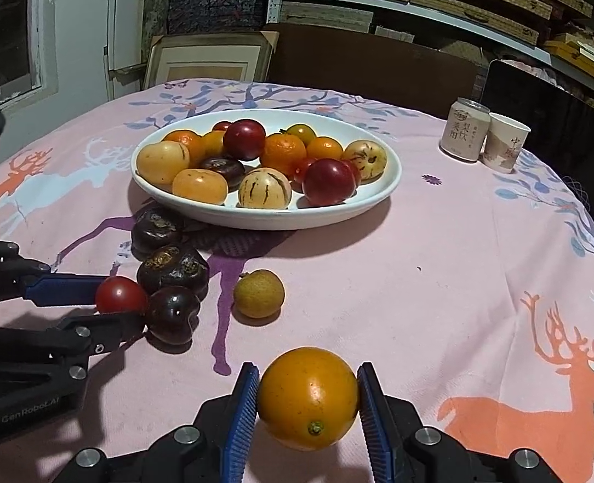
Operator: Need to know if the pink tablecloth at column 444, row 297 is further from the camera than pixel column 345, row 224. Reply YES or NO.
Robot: NO
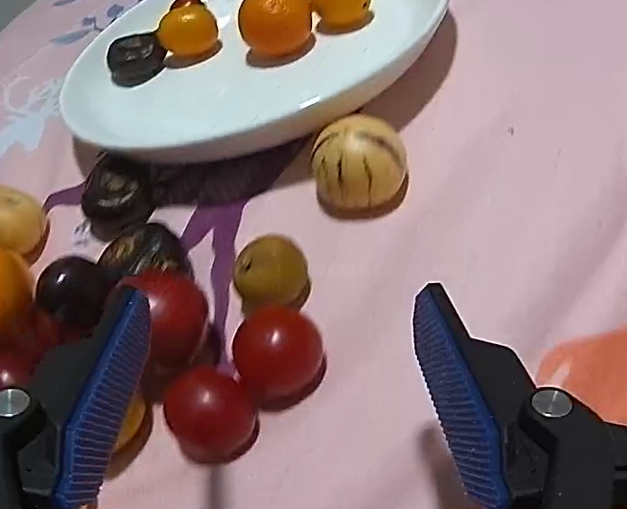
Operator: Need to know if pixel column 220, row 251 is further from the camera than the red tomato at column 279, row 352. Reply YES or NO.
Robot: YES
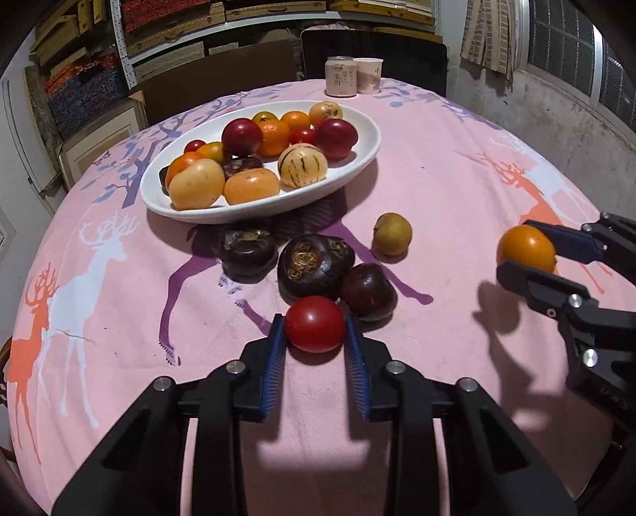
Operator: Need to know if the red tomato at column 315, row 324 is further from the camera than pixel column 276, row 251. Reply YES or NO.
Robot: NO
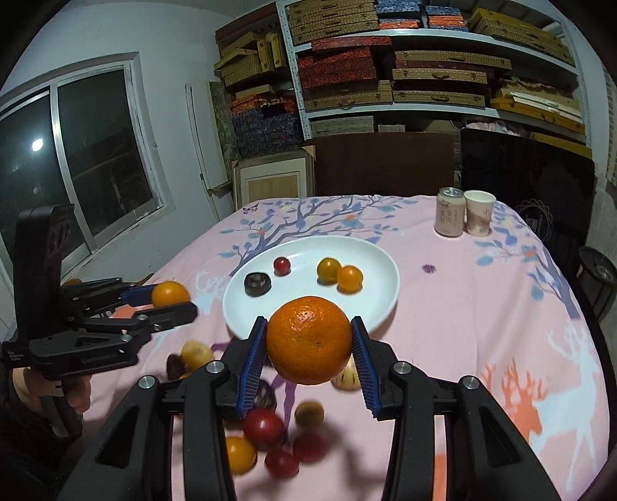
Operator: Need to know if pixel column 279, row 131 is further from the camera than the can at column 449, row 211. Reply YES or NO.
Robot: YES
